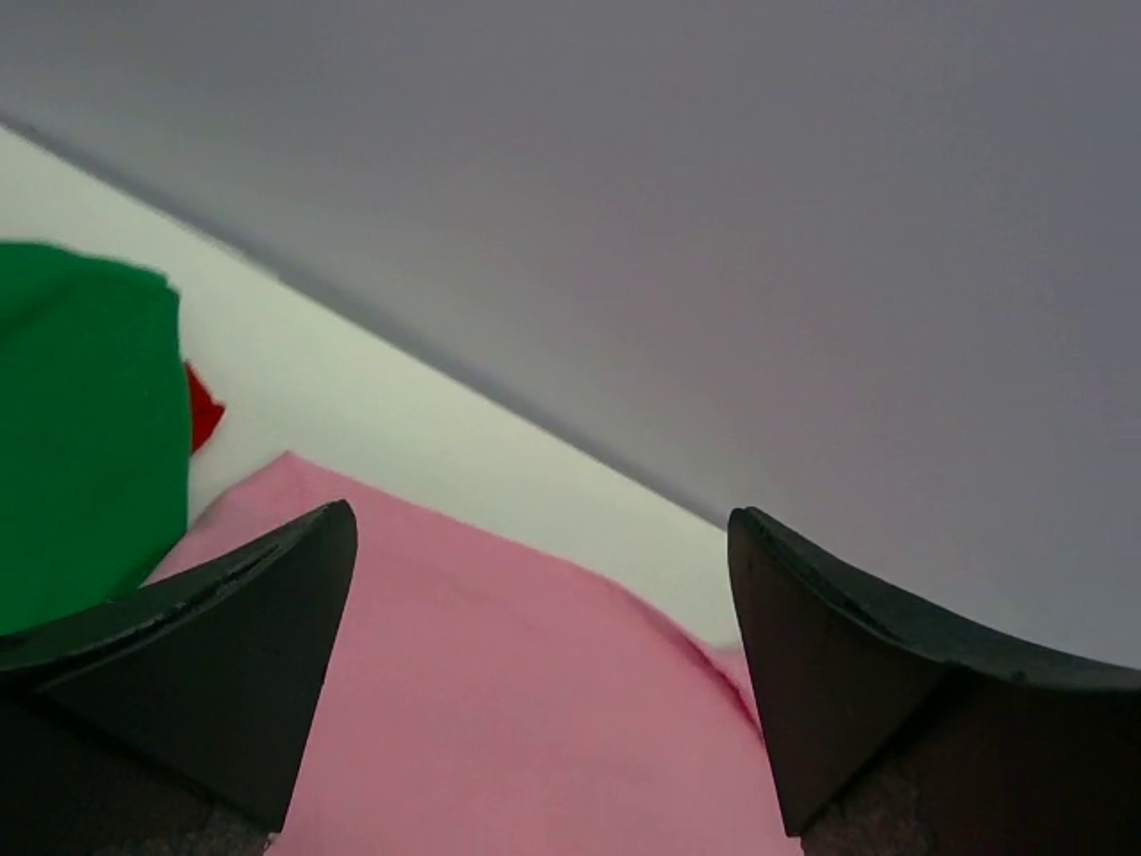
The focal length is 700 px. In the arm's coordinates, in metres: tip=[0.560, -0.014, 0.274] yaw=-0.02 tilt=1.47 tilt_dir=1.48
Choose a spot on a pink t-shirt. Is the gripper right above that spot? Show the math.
Pink t-shirt: at (512, 708)
Where the gripper would land: (239, 701)
Gap right in the image ≈ 0.149 m
Gap up in the image ≈ 0.016 m
Image right, in the arm's axes = (cos(yaw), sin(yaw)) = (cos(-0.02), sin(-0.02)) = (1.000, -0.020)
Image up, in the arm's axes = (-sin(yaw), cos(yaw)) = (0.020, 1.000)
Move = gap right × image right + gap up × image up = 0.149 × (1.000, -0.020) + 0.016 × (0.020, 1.000) = (0.149, 0.013) m
Goal = tip + move = (0.560, -0.014) + (0.149, 0.013) = (0.709, -0.001) m
Distance to move = √(0.149² + 0.013²) = 0.150 m
Lined up (within 0.02 m)? 0.150 ≥ 0.02, so no
